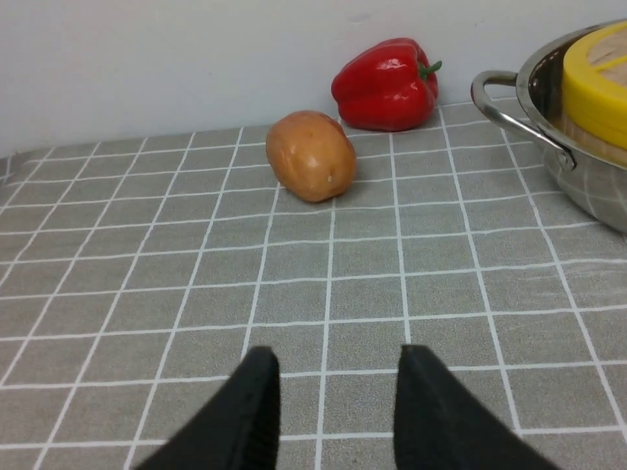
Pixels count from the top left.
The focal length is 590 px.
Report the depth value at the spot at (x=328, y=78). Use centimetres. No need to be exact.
53 cm
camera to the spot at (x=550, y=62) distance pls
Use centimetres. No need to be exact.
42 cm
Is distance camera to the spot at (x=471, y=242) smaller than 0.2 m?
No
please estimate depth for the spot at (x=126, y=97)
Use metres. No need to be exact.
0.55 m
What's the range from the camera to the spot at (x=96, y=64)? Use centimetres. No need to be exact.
53 cm
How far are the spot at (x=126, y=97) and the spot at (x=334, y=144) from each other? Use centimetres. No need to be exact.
24 cm
